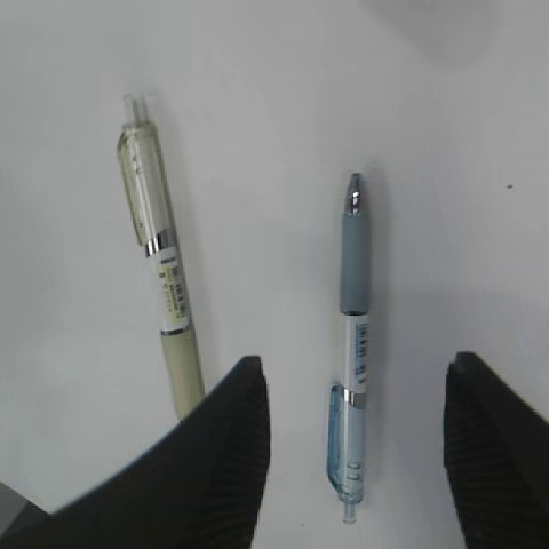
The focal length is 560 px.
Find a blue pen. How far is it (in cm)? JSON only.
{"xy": [353, 344], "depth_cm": 22.6}
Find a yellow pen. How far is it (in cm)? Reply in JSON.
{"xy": [160, 287], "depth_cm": 22.7}
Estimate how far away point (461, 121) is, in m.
0.216
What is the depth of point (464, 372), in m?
0.106
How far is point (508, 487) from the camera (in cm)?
7.9
